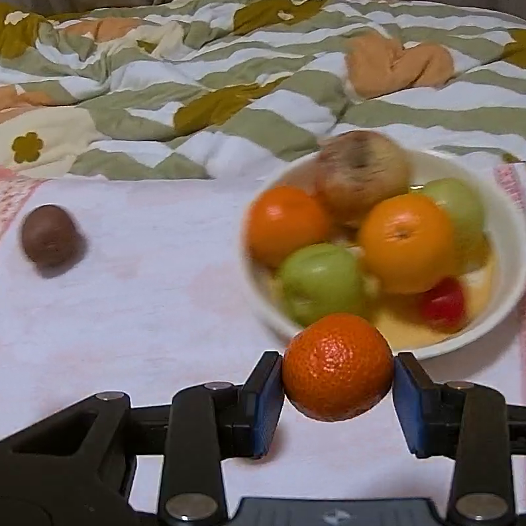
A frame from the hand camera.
**Is the cream ceramic fruit bowl at [506, 229] closest to the right or left edge of the photo?
(a) left
(b) right**
(b) right

**If only the left half of the picture were kept, would the small red fruit at [444, 303] be cropped out?
(a) yes
(b) no**
(a) yes

**Which way in the image would the brown kiwi-like fruit at [50, 238] need to slide to cover the small red fruit at [444, 303], right or left?
(a) left
(b) right**
(b) right

**After a quarter turn clockwise of the image, which of the mandarin at [336, 364] or the brown kiwi-like fruit at [50, 238] lies closer to the right edge?
(a) the mandarin
(b) the brown kiwi-like fruit**
(b) the brown kiwi-like fruit

**Measuring in pixels up from the bottom edge of the photo, is the brown kiwi-like fruit at [50, 238] at a greater height than the mandarin at [336, 364]?
(a) yes
(b) no**
(a) yes

**To reach the brown kiwi-like fruit at [50, 238] starting at the mandarin at [336, 364], which would be the wrong way to move in the image, left or right?
(a) left
(b) right**
(b) right

